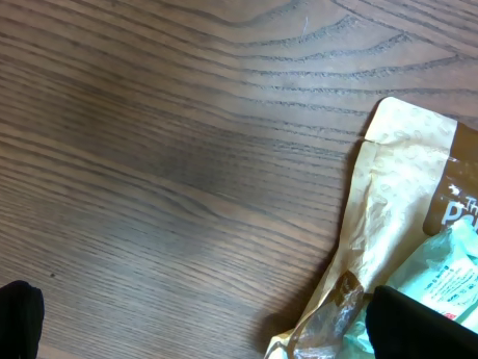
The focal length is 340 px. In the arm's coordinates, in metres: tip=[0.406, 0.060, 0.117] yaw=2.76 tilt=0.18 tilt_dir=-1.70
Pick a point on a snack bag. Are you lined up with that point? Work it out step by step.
Snack bag: pixel (440, 176)
Where the gripper would land: (207, 181)
Gap right in the picture ≈ 0.131 m
Gap up in the picture ≈ 0.011 m
Picture right, in the arm's axes = (cos(yaw), sin(yaw)) = (cos(2.76), sin(2.76)) = (-0.928, 0.372)
Picture up, in the arm's axes = (-sin(yaw), cos(yaw)) = (-0.372, -0.928)
Move = gap right · picture right + gap up · picture up = 0.131 · (-0.928, 0.372) + 0.011 · (-0.372, -0.928) = (-0.126, 0.039) m
Goal = tip + move = (0.406, 0.060) + (-0.126, 0.039) = (0.280, 0.099) m
Distance to move = √((-0.126)² + 0.039²) = 0.132 m
Lined up (within 0.02 m)? 0.132 ≥ 0.02, so no
